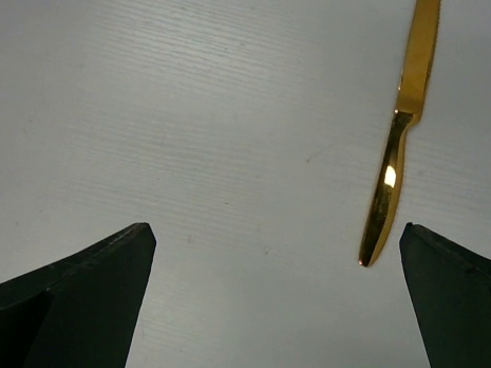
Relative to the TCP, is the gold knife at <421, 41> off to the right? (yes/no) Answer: Yes.
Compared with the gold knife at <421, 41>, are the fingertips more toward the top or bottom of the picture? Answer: Bottom.
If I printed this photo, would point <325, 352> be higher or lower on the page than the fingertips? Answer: Lower.
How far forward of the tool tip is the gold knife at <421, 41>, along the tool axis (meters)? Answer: 0.163 m forward.
